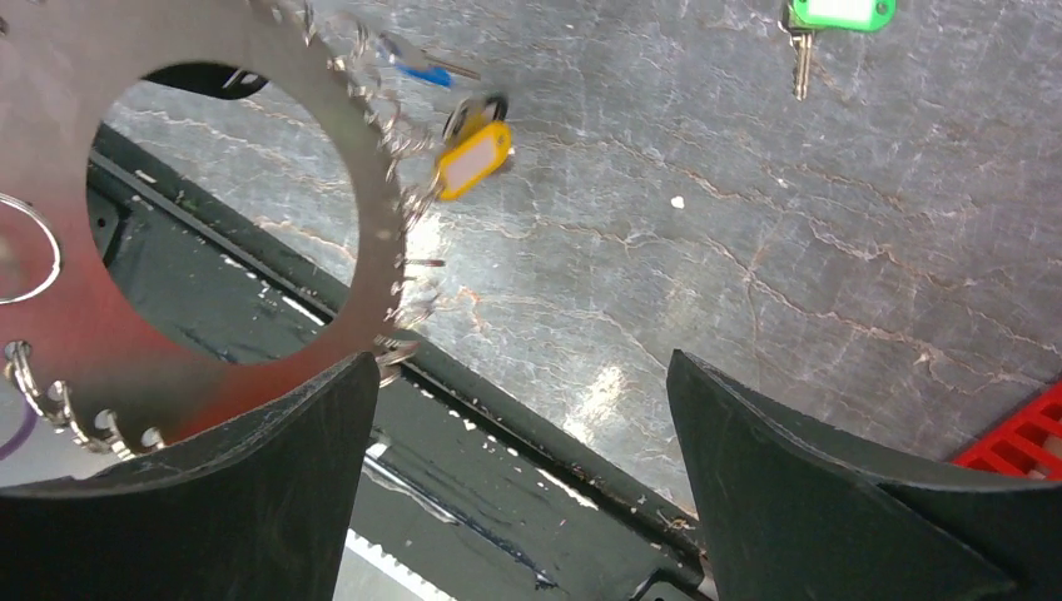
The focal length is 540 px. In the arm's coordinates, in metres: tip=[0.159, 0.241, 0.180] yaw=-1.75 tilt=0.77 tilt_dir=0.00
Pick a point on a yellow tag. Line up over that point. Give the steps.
Yellow tag: at (470, 169)
Spot straight below the gripper: (573, 293)
Gap right in the image ~ -0.053 m
Gap up in the image ~ 0.070 m
Image right, in the arm's axes = (cos(yaw), sin(yaw)) = (cos(-1.75), sin(-1.75)) = (-0.178, -0.984)
Image up, in the arm's axes = (-sin(yaw), cos(yaw)) = (0.984, -0.178)
Move = gap right * image right + gap up * image up = -0.053 * (-0.178, -0.984) + 0.070 * (0.984, -0.178) = (0.078, 0.040) m
Target = tip + move = (0.159, 0.241) + (0.078, 0.040) = (0.237, 0.281) m
Distance to move = sqrt(0.078**2 + 0.040**2) = 0.088 m
Lined up to begin with (within 0.02 m)? 0.088 >= 0.02, so no
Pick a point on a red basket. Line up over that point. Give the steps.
Red basket: at (1020, 450)
Spot straight below the gripper: (573, 293)
Gap right in the image ~ 0.222 m
Gap up in the image ~ -0.071 m
Image right, in the arm's axes = (cos(yaw), sin(yaw)) = (cos(-1.75), sin(-1.75)) = (-0.178, -0.984)
Image up, in the arm's axes = (-sin(yaw), cos(yaw)) = (0.984, -0.178)
Move = gap right * image right + gap up * image up = 0.222 * (-0.178, -0.984) + (-0.071) * (0.984, -0.178) = (-0.109, -0.206) m
Target = tip + move = (0.159, 0.241) + (-0.109, -0.206) = (0.050, 0.035) m
Distance to move = sqrt((-0.109)**2 + (-0.206)**2) = 0.233 m
Lined up to begin with (within 0.02 m)? 0.233 >= 0.02, so no
